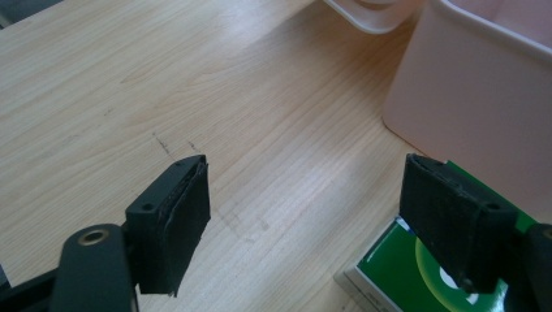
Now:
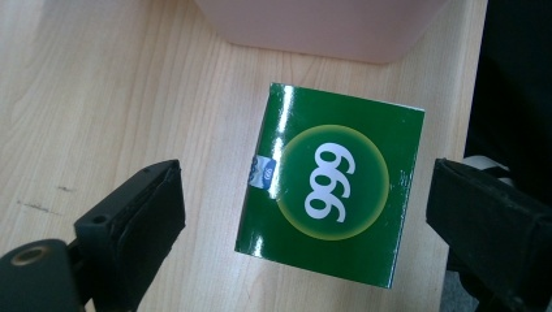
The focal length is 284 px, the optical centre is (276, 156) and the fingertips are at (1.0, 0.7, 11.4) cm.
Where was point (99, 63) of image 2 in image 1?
[279, 83]
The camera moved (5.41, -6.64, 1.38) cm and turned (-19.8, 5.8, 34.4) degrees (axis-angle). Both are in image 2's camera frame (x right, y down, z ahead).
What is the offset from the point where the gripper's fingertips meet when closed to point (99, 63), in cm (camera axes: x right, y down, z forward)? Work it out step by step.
Match in image 1: (279, 83)
Lens distortion: small
Without the rotation = (279, 83) rotated by (19.8, -5.8, -34.4) degrees = (168, -9)
Shift in y = -9 − 63 = -72 px
Pixels from centre = -9 − 156 = -165 px
Depth = (focal length × move down − pixels from centre × move ahead) / shift = (284 × (-6.64) − (-165) × 1.38) / (-72) = (-1885.76 − (-227.7)) / (-72) = -1658.06 / (-72) = 23.0 cm
Right of the camera ≈ -14.5 cm
Down from the camera ≈ -7.7 cm
Offset = (right, down, depth) − fingertips = (-14.5, -7.7, 23.0) − (1.0, 0.7, 11.4) = (-15.5, -8.4, 11.6) cm
Between the fingers? no
